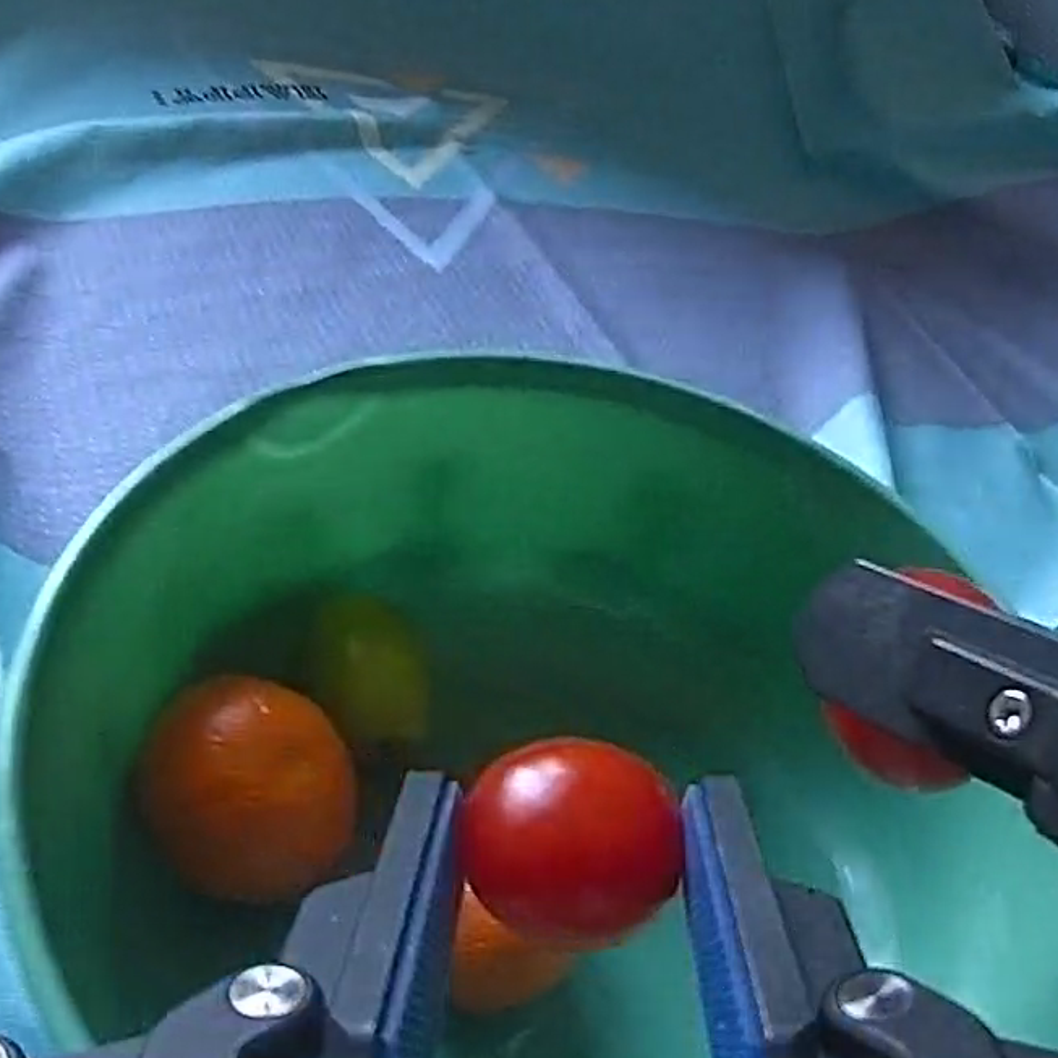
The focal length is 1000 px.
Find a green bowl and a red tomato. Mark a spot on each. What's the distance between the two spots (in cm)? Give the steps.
Green bowl: pixel (603, 554), depth ~ 26.3 cm
Red tomato: pixel (567, 846), depth ~ 11.4 cm
Offset in the image plane ~ 3.5 cm
Depth offset = 26.3 - 11.4 = 14.9 cm
Total distance = sqrt(offset in the image plane**2 + depth offset**2) = sqrt(3.5**2 + 14.9**2) = 15.3 cm
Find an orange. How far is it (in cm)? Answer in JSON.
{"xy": [243, 781], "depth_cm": 17.7}
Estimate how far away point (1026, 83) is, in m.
0.567
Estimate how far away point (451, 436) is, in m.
0.231
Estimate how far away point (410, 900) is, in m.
0.095
